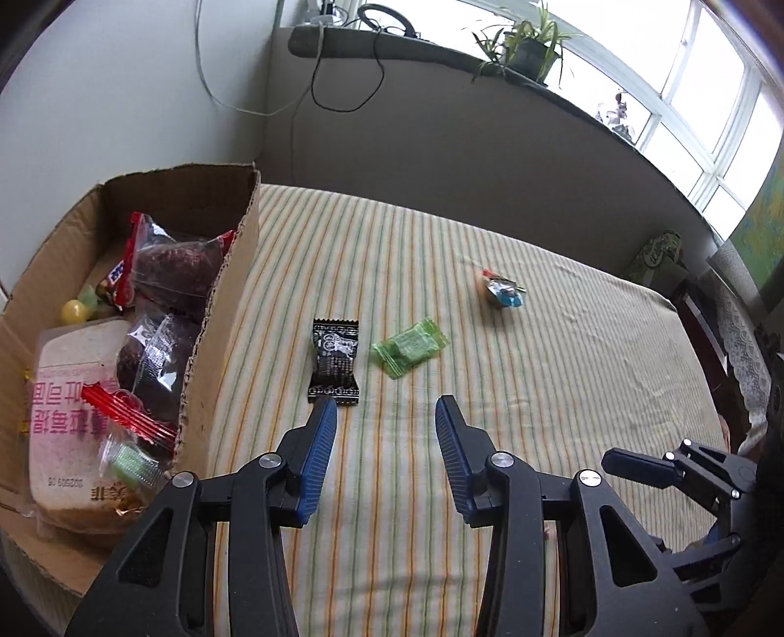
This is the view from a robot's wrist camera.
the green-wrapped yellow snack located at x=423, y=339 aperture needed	22 millimetres
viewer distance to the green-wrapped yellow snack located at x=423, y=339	195 millimetres
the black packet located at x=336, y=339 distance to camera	176 millimetres
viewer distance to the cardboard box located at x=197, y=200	188 millimetres
